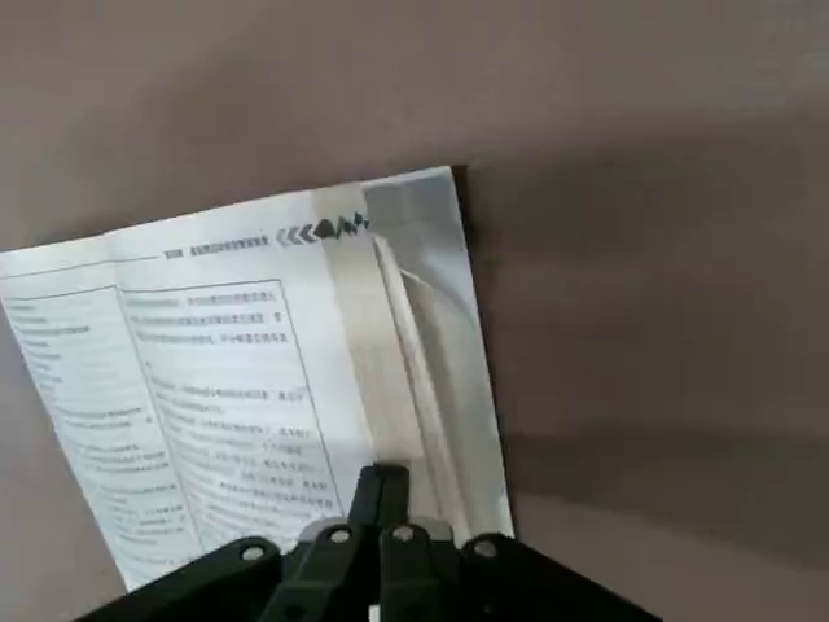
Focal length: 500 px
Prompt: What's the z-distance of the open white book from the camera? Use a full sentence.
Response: The open white book appears at a camera distance of 20.0 centimetres.

